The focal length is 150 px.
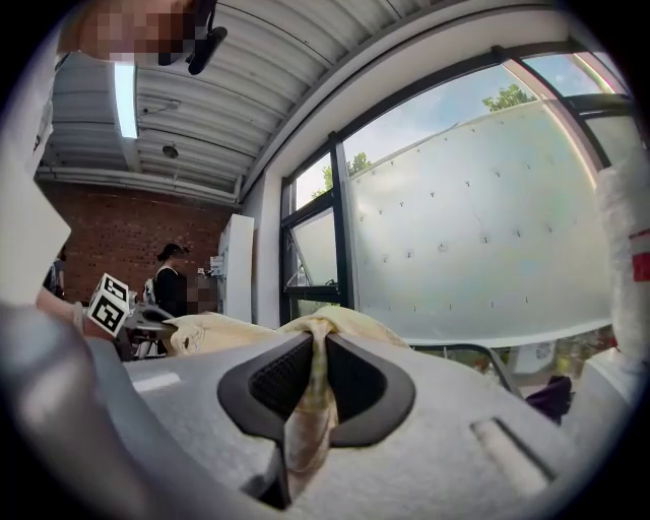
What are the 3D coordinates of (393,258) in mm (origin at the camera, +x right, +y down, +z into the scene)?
(447, 17, 899)

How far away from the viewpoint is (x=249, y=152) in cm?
177.5

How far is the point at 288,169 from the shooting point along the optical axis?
1.81 meters

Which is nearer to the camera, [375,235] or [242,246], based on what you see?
[375,235]

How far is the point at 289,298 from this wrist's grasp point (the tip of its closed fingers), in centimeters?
170.4

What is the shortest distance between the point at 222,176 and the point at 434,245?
292.6 cm

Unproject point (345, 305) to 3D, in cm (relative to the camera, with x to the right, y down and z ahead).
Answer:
(16.6, 33.7, 100.8)

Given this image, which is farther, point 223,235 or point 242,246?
point 223,235

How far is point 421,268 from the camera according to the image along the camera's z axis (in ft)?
2.50

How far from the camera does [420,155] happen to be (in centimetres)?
77.8

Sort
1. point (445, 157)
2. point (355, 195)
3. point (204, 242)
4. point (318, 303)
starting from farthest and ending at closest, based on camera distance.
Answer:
1. point (204, 242)
2. point (318, 303)
3. point (355, 195)
4. point (445, 157)

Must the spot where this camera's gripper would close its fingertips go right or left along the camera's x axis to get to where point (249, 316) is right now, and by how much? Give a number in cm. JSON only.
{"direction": "left", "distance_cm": 72.2}

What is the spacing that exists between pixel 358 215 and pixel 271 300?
1.23 meters

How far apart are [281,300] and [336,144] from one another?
66.65 inches

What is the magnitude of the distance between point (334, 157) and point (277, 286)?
1441 millimetres

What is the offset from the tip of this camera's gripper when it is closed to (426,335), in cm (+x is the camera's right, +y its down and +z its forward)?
(58.4, 38.8, 58.7)

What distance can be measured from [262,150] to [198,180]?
1.31 meters

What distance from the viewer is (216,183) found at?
218.2cm

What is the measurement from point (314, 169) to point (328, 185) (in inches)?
15.90

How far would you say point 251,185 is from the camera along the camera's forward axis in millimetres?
2203

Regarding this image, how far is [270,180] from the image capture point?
1824mm

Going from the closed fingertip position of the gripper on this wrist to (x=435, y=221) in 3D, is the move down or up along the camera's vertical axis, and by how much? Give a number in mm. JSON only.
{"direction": "up", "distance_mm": 240}

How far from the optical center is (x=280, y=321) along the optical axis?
1.61 m

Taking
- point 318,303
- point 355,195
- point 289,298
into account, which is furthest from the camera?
point 289,298

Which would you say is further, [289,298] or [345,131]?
[289,298]

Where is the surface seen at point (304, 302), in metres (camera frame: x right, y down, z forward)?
(-0.192, 0.518, 1.662)

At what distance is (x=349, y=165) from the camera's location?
122.7cm
